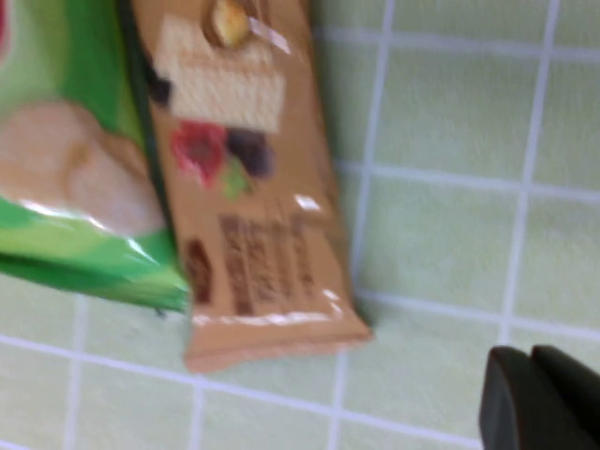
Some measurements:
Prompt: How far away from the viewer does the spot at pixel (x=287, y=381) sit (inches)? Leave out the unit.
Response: 7.6

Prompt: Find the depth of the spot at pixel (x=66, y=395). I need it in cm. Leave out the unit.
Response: 21.0

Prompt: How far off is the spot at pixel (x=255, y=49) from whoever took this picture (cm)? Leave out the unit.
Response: 17.8

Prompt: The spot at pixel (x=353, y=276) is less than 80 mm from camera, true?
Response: no

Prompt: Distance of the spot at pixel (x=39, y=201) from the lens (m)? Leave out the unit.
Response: 0.159

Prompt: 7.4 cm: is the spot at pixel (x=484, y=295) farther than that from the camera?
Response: yes

